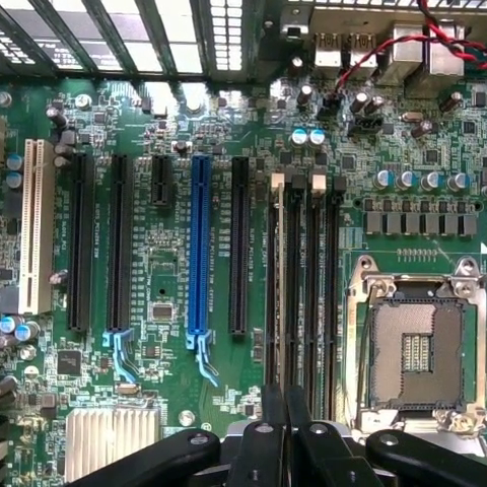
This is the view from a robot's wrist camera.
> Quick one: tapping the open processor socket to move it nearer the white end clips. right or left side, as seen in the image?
right
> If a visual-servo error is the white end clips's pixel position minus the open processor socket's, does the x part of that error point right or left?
left
